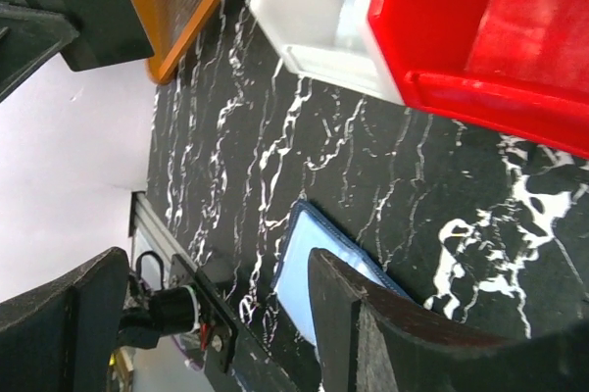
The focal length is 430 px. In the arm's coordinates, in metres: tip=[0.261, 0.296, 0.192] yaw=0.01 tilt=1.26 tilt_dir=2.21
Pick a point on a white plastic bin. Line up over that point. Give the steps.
White plastic bin: pixel (310, 0)
Going straight down, the gripper lands at: (497, 236)
Error right in the picture ≈ -0.111 m
Error up in the picture ≈ 0.170 m
Picture right, in the arm's axes = (cos(yaw), sin(yaw)) = (cos(0.01), sin(0.01)) = (1.000, 0.010)
Picture up, in the arm's axes = (-sin(yaw), cos(yaw)) = (-0.010, 1.000)
Move = error right × picture right + error up × picture up = -0.111 × (1.000, 0.010) + 0.170 × (-0.010, 1.000) = (-0.113, 0.169) m
Target = tip + move = (0.261, 0.296) + (-0.113, 0.169) = (0.148, 0.465) m
Distance to move = √((-0.113)² + 0.169²) = 0.203 m
Lined up already (within 0.02 m)? 0.203 ≥ 0.02, so no
